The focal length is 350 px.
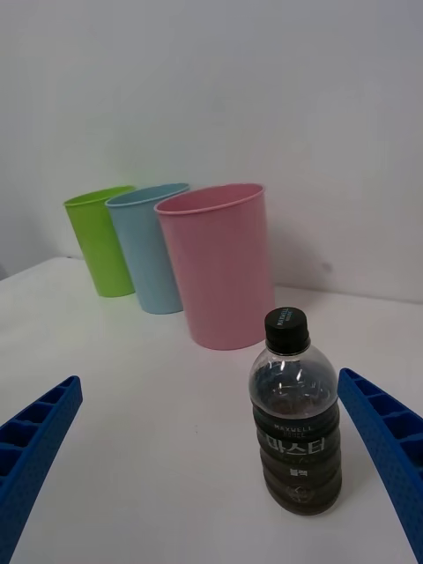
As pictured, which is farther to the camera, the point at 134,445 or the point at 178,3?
the point at 178,3

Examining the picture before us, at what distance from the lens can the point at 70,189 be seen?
3.228 feet

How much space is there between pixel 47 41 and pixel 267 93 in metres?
0.577

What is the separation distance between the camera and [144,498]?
33.5cm

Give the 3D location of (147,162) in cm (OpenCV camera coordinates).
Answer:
(-13.3, -26.9, 76.2)

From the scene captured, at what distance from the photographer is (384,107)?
464 mm

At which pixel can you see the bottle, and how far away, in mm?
[295, 423], 245 mm

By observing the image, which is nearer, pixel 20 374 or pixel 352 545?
pixel 352 545

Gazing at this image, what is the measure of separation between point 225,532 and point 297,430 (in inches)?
4.97

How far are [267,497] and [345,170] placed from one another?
0.456m

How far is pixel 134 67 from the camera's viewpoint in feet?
2.208

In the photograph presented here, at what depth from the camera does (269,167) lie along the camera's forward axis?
1.970 feet

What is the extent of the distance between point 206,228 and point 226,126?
271mm

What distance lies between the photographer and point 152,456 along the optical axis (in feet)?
1.241

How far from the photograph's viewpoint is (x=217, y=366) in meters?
0.499

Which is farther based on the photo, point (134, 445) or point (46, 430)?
point (134, 445)

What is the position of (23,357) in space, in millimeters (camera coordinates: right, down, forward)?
(-333, 132, 622)

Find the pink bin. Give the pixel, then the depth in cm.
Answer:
[221,264], 46.9 cm

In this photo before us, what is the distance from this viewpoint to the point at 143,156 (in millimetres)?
761
